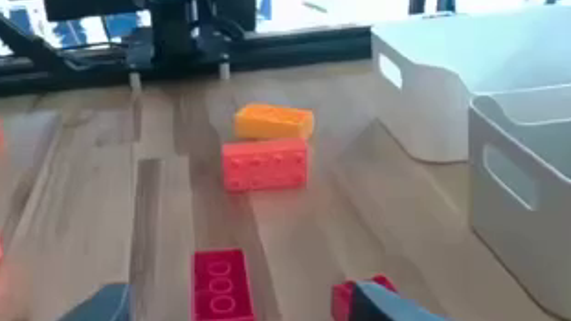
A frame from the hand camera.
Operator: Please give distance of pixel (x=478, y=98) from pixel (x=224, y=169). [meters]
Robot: Approx. 0.178 metres.
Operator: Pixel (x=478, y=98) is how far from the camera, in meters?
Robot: Approx. 0.397 metres.
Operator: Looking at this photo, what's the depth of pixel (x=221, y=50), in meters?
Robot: Approx. 0.727 metres.
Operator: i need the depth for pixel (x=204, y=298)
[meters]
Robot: Approx. 0.312 metres.
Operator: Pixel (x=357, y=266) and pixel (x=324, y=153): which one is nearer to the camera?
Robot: Pixel (x=357, y=266).
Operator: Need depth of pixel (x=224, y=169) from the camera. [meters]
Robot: Approx. 0.450 metres.
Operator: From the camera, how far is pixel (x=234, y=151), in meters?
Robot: Approx. 0.451 metres.
